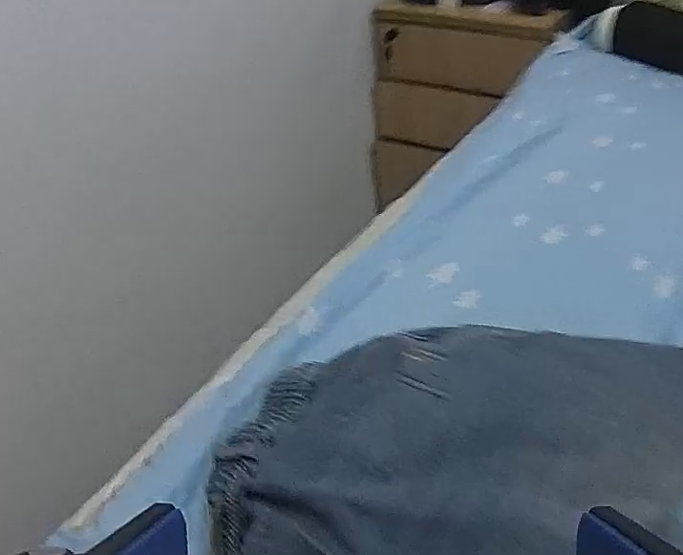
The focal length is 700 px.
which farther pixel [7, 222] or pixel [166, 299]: pixel [166, 299]
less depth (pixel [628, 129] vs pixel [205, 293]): pixel [628, 129]
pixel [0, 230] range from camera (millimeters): 877
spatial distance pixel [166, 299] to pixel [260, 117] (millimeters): 362
